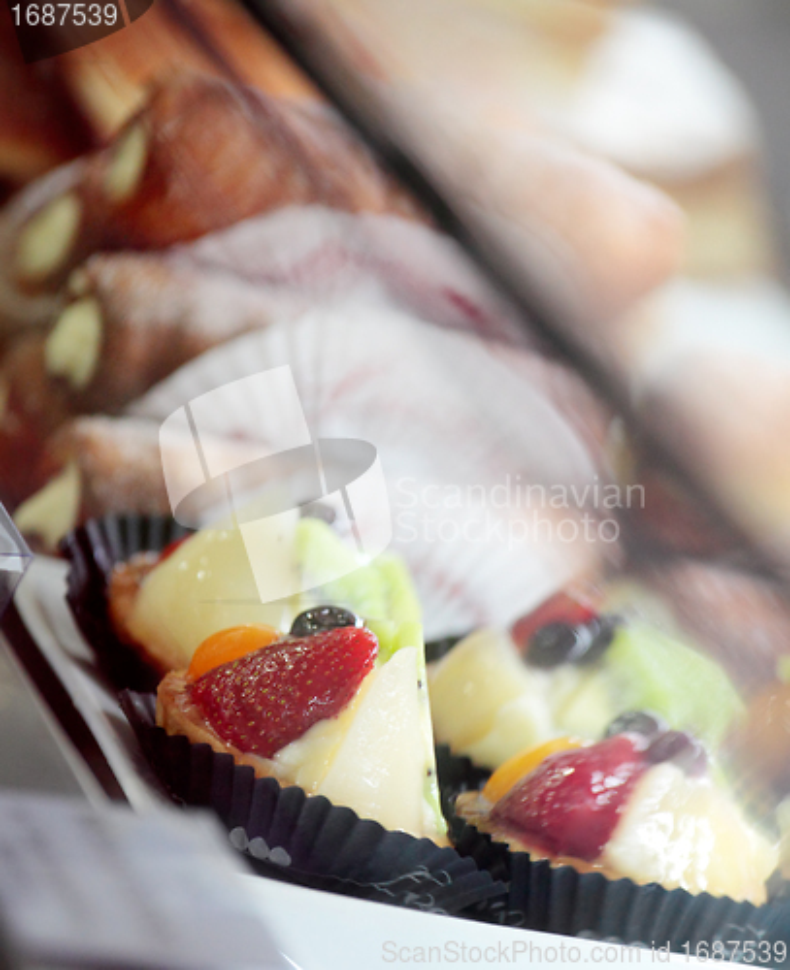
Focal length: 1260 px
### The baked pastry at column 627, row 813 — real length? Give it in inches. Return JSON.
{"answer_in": 2.4}

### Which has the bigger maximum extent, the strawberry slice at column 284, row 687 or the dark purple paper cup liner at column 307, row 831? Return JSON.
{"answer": "dark purple paper cup liner"}

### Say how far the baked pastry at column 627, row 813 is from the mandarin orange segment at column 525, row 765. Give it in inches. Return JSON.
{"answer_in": 0.9}

